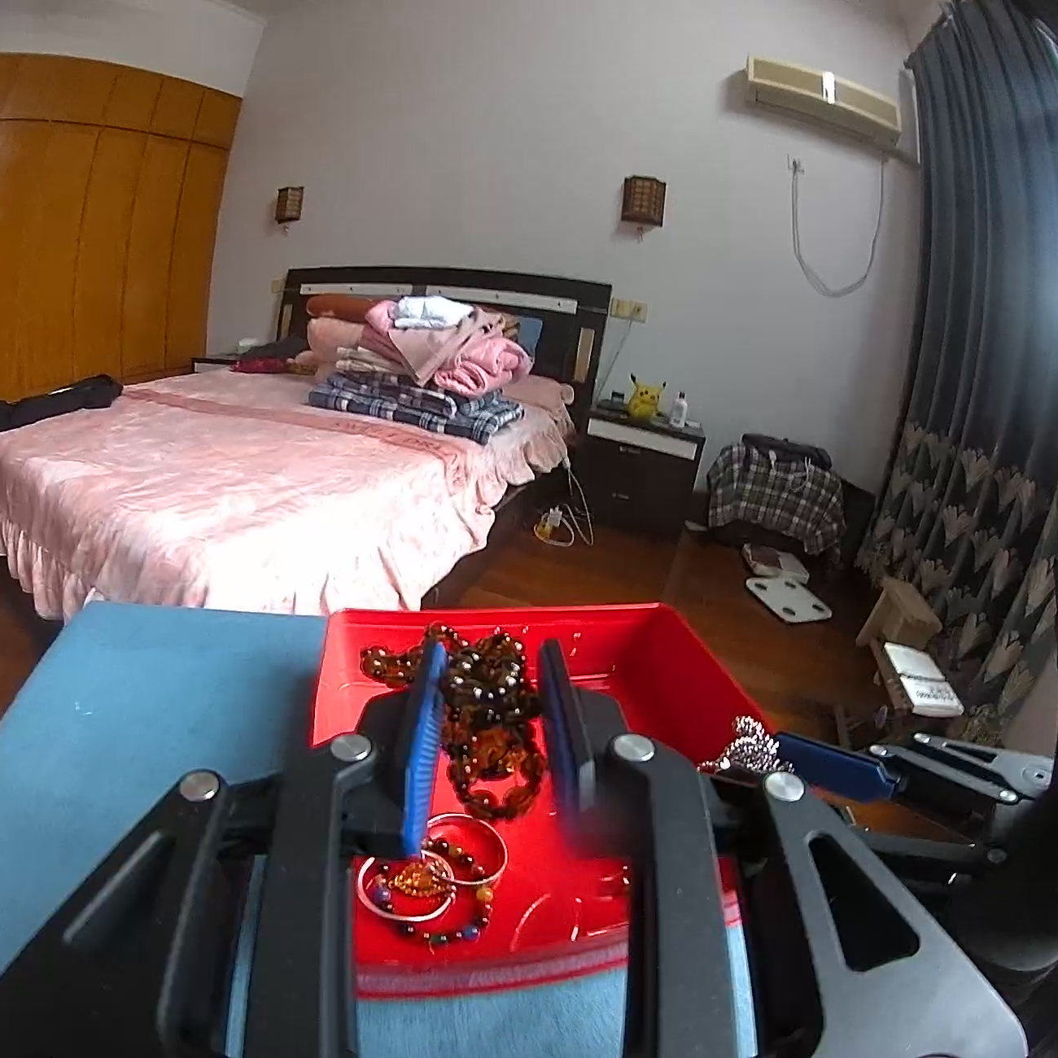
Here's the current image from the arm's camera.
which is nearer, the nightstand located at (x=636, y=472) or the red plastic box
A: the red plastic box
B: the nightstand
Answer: A
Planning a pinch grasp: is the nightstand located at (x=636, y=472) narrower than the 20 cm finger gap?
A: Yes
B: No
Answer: B
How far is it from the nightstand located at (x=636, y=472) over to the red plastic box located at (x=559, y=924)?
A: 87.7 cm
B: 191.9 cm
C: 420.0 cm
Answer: B
